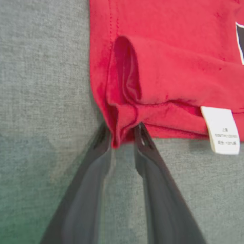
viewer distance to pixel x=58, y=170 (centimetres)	8.3
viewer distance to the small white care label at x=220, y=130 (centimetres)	11.1
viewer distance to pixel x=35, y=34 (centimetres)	8.2
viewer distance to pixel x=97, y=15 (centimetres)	9.6
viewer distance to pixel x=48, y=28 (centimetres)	8.5
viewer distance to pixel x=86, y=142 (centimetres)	9.0
